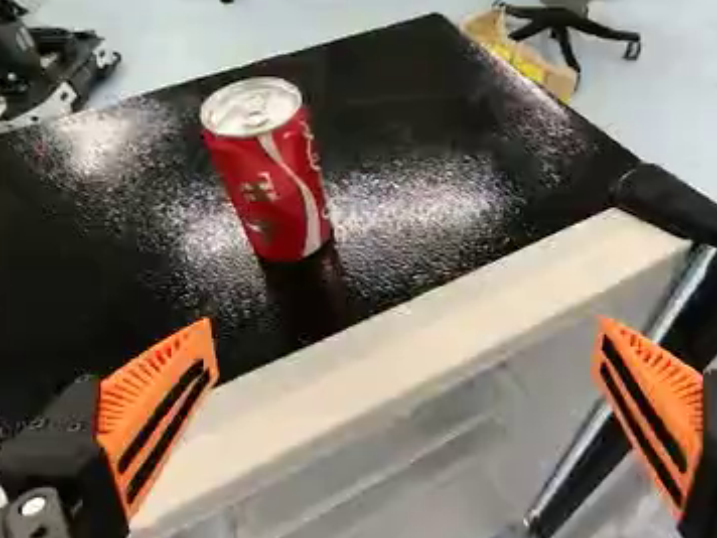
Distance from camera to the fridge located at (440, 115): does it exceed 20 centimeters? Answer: Yes.
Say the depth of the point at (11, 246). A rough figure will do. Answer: 37 centimeters.
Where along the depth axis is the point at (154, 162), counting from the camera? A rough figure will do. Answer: 41 centimeters.
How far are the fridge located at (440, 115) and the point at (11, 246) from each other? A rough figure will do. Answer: 34 centimeters.
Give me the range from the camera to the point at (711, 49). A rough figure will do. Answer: 181 centimeters.
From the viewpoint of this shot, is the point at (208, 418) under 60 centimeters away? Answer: Yes.
